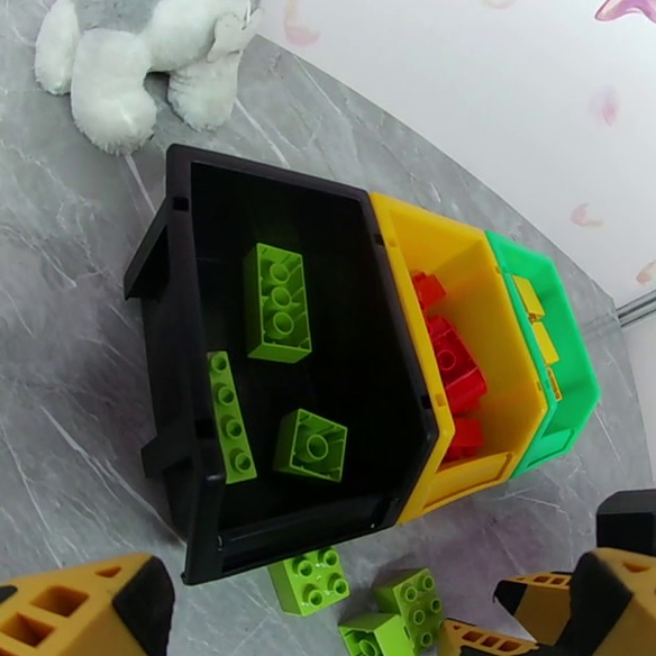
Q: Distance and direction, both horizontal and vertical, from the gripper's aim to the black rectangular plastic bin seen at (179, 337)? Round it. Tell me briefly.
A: Roughly 7 centimetres left and 2 centimetres up.
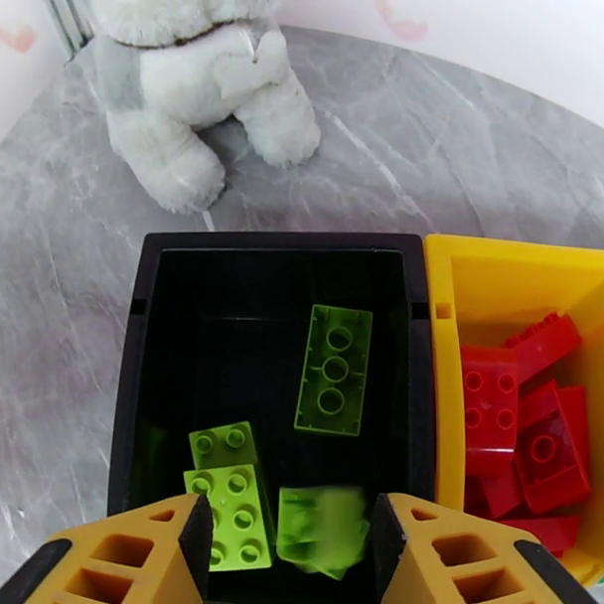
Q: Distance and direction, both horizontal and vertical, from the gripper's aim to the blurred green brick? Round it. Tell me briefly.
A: Roughly 1 centimetre right and 6 centimetres down.
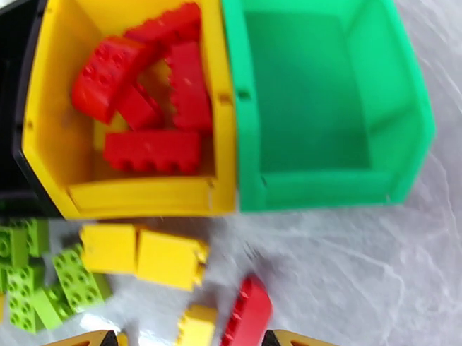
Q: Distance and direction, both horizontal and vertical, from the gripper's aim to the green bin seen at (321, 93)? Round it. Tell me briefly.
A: Roughly 10 centimetres right and 6 centimetres up.
